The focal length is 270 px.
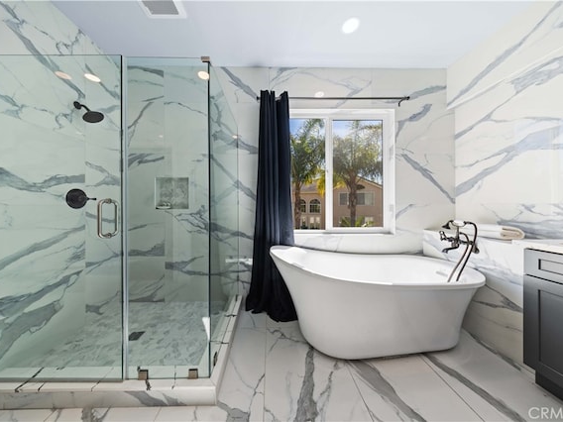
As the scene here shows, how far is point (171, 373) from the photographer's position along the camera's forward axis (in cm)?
141

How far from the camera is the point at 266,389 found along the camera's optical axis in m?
1.48

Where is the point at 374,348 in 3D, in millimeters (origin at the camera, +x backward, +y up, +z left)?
(-1736, -871, -586)

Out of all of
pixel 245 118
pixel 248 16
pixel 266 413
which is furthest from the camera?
pixel 245 118

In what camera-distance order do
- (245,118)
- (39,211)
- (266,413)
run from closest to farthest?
(266,413) → (39,211) → (245,118)

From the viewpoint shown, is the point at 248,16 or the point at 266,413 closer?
the point at 266,413

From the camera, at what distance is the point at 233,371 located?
1.62 metres

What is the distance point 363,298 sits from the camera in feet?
5.44

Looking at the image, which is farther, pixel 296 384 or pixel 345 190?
pixel 345 190

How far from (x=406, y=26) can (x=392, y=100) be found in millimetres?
708

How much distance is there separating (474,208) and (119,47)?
3.41 meters

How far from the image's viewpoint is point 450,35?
220 centimetres

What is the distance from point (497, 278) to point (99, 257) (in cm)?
260

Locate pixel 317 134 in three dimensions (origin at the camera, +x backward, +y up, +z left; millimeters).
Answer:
(-2821, 798, -373)

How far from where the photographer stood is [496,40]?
220cm

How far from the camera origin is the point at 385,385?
60.4 inches

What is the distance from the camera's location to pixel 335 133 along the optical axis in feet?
9.29

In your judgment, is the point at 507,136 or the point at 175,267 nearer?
the point at 175,267

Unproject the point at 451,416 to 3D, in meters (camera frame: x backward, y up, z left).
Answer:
(-1.32, -0.98, -0.81)

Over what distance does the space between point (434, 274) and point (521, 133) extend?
1.23m

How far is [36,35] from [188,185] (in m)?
1.45

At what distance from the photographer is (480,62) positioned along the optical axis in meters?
2.35

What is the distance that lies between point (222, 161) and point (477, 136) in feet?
7.40
